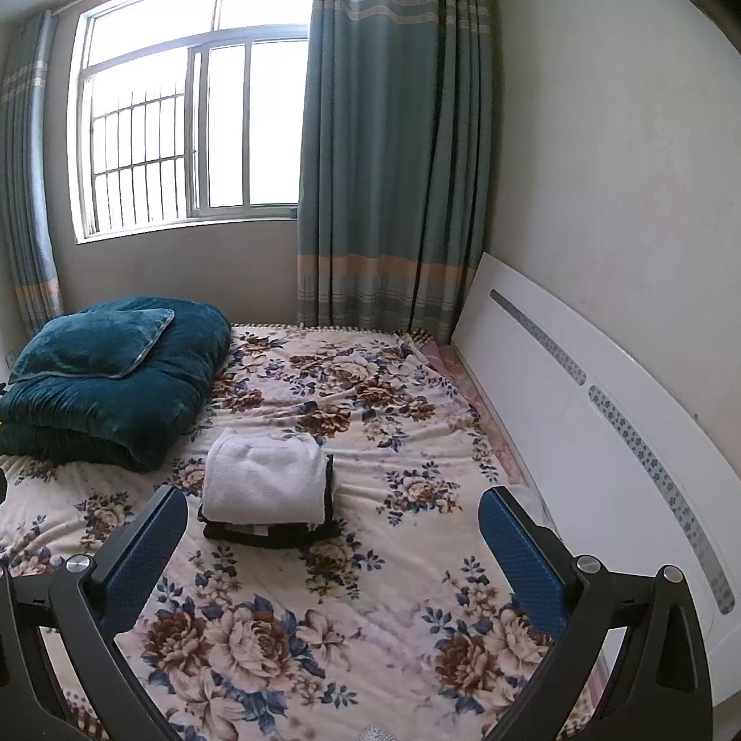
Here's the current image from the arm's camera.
Which is closer: the small white cloth located at (266, 479), the white headboard? Answer in JSON.

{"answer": "small white cloth"}

In the real world, how wide is the small white cloth located at (266, 479)? Use centimetres. Answer in JSON.

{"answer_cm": 29.4}

Could you estimate how far the floral sheet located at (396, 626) is from the camera? Use centimetres. Answer in JSON.

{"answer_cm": 62.9}

